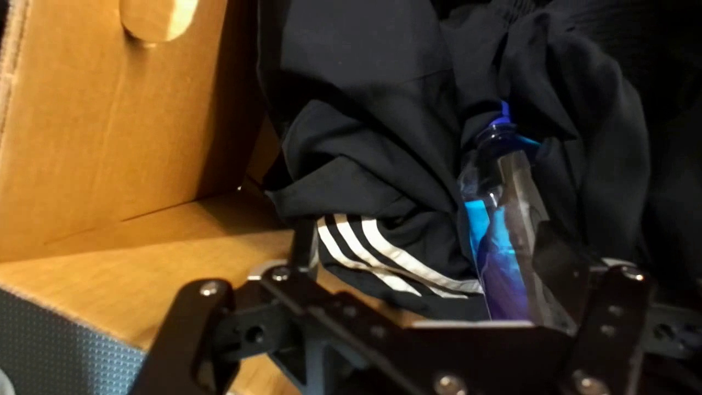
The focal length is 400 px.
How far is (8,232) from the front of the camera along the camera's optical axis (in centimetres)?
16.2

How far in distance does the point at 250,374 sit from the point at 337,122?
0.143m

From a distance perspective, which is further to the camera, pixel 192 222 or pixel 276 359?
pixel 192 222

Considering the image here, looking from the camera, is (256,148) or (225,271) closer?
(225,271)

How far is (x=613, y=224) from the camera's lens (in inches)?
8.05

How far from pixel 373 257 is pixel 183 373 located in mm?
191

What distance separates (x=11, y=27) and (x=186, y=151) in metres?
0.140

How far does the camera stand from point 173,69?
23.0 centimetres

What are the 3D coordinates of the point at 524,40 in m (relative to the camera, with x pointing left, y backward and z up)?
(-0.108, -0.254, 0.100)

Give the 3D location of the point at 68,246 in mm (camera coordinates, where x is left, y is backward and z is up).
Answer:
(135, -190, -23)

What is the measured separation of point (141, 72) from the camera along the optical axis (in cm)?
20.6

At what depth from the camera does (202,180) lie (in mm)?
316

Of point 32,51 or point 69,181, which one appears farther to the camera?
point 69,181

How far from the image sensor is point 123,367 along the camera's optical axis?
4.903 feet

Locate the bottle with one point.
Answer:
(500, 236)

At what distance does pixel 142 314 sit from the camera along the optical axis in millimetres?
166

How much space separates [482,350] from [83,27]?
0.188m

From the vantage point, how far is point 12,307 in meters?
1.519
